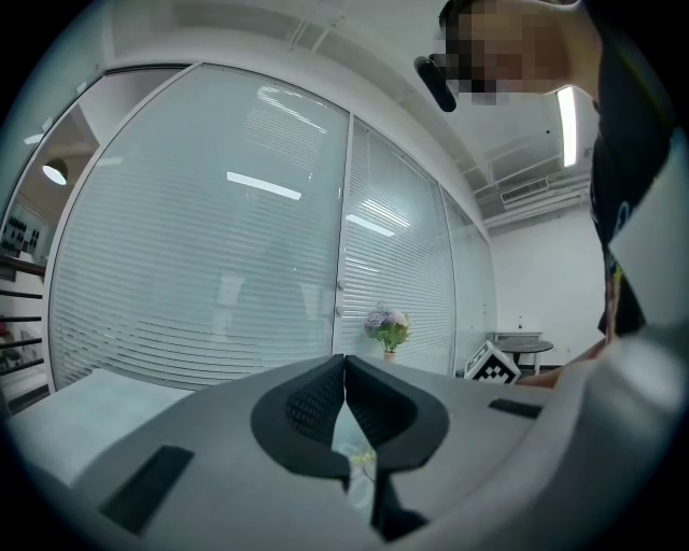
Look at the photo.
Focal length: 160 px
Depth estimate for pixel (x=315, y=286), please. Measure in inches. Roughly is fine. 23 inches
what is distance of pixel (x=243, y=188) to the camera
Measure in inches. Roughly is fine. 19 inches
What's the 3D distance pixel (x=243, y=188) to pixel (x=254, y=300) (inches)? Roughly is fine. 15 inches
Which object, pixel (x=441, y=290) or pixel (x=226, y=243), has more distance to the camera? pixel (x=441, y=290)
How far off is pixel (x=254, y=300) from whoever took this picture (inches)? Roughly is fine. 18 inches
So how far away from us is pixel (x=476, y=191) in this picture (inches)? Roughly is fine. 93 inches
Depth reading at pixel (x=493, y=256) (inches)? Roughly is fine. 93 inches
